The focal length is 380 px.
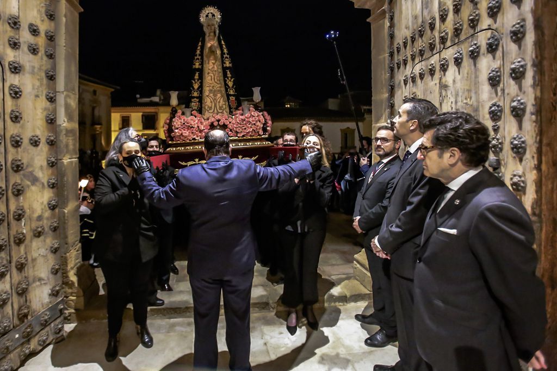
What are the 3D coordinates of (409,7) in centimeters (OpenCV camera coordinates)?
(120, -163, 344)

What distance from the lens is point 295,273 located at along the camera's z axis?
3.47m

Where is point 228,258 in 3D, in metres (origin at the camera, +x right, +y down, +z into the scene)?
(-0.33, 0.49, 2.51)

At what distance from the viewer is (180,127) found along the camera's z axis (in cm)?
497

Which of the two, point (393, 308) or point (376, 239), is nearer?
point (376, 239)

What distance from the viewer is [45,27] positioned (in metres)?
3.25

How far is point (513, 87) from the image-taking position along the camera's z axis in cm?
221

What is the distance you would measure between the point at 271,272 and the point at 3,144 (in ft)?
9.73

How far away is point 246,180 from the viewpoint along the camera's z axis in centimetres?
249

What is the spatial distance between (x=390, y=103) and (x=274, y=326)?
2.56 metres

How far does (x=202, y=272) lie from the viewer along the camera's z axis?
2523 mm

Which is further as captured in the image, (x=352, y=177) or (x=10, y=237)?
(x=352, y=177)

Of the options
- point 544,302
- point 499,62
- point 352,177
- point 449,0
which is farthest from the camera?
point 352,177

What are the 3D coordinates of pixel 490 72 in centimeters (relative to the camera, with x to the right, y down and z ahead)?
(134, -72, 238)

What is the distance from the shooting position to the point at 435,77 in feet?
9.97

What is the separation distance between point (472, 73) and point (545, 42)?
566mm

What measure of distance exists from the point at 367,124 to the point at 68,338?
81.9 ft

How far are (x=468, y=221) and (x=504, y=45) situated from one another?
1.37 meters

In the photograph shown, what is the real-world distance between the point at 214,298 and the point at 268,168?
97 cm

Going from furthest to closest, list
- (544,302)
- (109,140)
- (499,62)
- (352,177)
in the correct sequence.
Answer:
(109,140)
(352,177)
(499,62)
(544,302)

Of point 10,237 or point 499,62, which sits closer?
point 499,62

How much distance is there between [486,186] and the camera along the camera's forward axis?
1.55 metres

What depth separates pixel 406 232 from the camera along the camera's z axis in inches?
90.4
